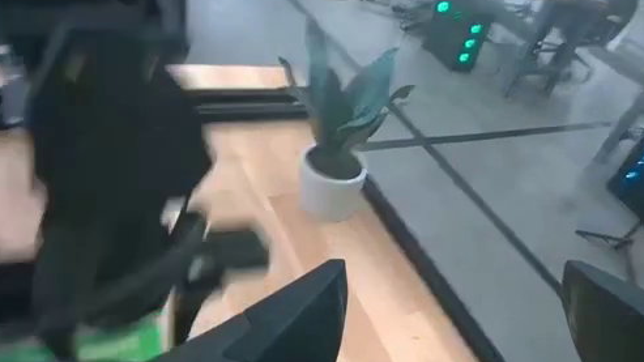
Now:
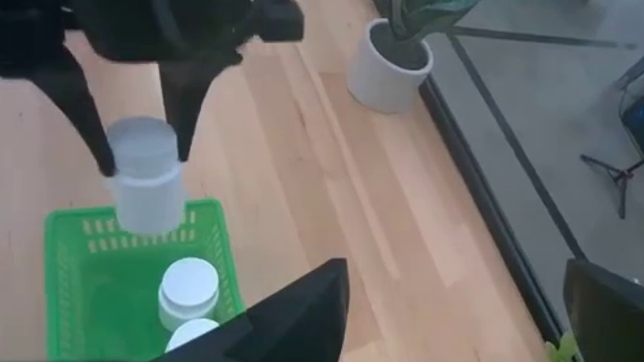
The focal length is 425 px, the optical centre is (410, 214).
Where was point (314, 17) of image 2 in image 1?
[264, 152]
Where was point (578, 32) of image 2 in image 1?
[547, 121]
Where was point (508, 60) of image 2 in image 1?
[486, 157]
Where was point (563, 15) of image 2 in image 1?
[530, 109]
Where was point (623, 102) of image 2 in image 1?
[606, 174]
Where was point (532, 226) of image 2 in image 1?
[541, 310]
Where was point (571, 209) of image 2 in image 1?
hidden
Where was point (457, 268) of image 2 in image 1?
[415, 356]
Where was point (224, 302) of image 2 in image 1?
out of view
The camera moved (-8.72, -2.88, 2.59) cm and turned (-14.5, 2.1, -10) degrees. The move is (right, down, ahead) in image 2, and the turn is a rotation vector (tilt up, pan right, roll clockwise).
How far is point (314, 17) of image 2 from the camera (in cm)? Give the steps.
In image 1: (264, 152)
Lens distortion: small
Without the rotation = (264, 152) rotated by (14.5, -2.1, 10) degrees = (258, 5)
Disparity in x = 258 - 314 = -56 px
Pixels from centre = 258 - 410 = -152 px
Depth = (focal length * move right - pixels from centre * move ahead) / disparity = (425 * (-8.72) - (-152) * 2.59) / (-56) = (-3706 - (-393.68)) / (-56) = -3312.32 / (-56) = 59.1 cm
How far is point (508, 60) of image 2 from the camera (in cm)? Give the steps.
In image 1: (486, 157)
Lens distortion: small
Without the rotation = (486, 157) rotated by (14.5, -2.1, 10) degrees = (493, 57)
Disparity in x = 493 - 508 = -15 px
Pixels from centre = 493 - 410 = 83 px
Depth = (focal length * move right - pixels from centre * move ahead) / disparity = (425 * (-8.72) - 83 * 2.59) / (-15) = (-3706 - 214.97) / (-15) = -3920.97 / (-15) = 261.4 cm
